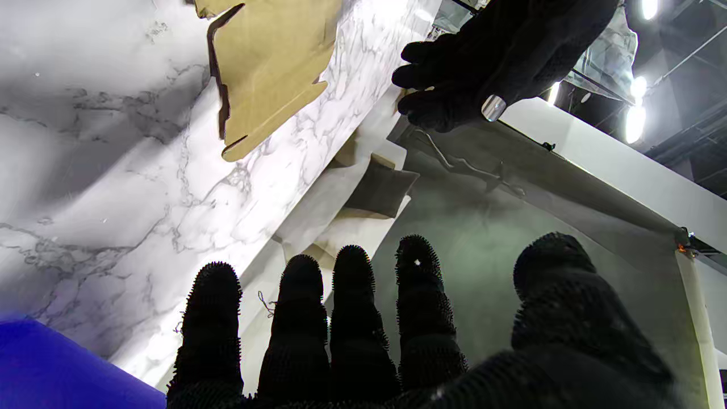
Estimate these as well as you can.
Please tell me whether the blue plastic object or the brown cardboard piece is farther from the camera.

the brown cardboard piece

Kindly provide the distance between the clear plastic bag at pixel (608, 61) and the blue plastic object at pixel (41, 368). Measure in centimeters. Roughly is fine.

about 276cm

